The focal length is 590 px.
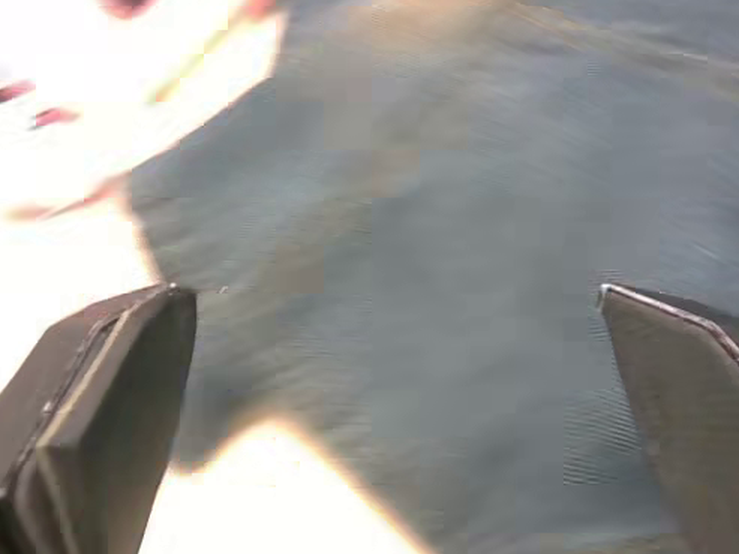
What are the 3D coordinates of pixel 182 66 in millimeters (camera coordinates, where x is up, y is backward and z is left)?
(120, -332, 107)

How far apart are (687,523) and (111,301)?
82 millimetres

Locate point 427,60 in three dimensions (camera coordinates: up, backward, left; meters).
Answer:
(0.078, -0.210, -0.021)

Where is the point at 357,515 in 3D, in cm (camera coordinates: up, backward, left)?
(-6.3, -15.7, 0.3)

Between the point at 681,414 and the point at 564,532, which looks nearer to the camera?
the point at 681,414

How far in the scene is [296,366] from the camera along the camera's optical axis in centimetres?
17.5

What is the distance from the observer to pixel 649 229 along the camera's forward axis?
0.144 metres

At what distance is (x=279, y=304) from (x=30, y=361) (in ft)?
0.386

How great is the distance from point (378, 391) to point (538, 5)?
0.458 feet

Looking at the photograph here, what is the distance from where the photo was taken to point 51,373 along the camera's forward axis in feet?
0.216

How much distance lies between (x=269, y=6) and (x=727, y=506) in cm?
31.7

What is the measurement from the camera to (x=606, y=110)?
0.168 m

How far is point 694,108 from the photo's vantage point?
0.153 metres

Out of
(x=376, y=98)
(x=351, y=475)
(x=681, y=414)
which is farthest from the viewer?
(x=376, y=98)

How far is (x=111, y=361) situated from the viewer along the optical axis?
67mm

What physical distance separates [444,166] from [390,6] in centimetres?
9.5

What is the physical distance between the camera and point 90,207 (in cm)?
31.8

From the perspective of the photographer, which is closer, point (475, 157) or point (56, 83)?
point (475, 157)

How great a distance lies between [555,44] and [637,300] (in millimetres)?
125

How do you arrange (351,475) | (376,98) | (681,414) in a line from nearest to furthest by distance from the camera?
(681,414) < (351,475) < (376,98)

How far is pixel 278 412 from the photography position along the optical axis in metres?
0.180

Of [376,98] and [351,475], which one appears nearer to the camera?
[351,475]

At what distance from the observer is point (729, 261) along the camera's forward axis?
13.1 cm
